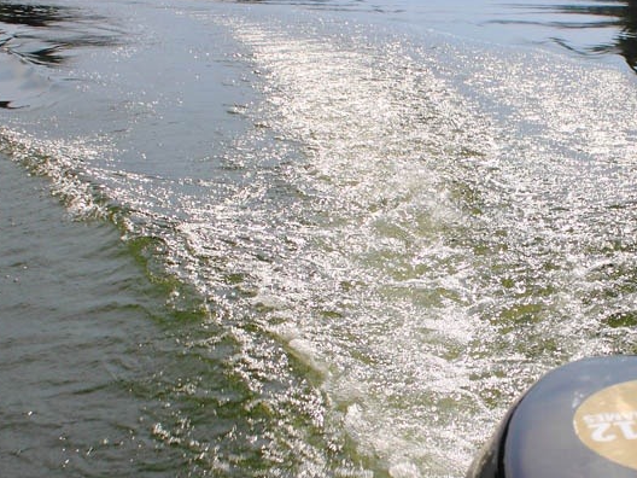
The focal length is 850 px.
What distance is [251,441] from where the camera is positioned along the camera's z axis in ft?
10.9

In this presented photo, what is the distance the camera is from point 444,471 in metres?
3.05

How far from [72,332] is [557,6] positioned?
4202cm

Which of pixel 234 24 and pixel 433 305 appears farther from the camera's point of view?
pixel 234 24

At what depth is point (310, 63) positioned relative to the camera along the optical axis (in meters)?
13.8

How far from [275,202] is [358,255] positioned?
4.14ft

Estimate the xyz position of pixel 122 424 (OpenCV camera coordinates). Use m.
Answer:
(-0.79, 0.75, 3.50)

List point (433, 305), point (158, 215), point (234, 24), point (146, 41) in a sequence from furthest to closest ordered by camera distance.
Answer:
point (234, 24) → point (146, 41) → point (158, 215) → point (433, 305)

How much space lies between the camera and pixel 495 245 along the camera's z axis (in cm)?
517

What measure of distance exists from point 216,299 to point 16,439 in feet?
4.44

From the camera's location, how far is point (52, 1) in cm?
3322

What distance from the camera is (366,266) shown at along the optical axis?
16.2ft

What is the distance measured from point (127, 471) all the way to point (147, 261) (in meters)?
2.06

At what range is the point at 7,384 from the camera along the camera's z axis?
3861 mm

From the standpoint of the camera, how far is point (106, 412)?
360 centimetres

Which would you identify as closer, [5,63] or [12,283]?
[12,283]

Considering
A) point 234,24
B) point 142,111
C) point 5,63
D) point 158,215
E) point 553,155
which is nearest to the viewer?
point 158,215

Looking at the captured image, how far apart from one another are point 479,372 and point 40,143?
578 cm

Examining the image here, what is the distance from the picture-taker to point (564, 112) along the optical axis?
31.1 feet

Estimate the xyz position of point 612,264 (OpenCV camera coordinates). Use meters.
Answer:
(1.71, 0.15, 4.80)

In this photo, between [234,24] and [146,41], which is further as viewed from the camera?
[234,24]

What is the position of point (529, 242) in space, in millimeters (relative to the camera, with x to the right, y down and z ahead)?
(1313, 18, 5199)

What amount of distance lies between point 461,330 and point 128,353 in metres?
1.58
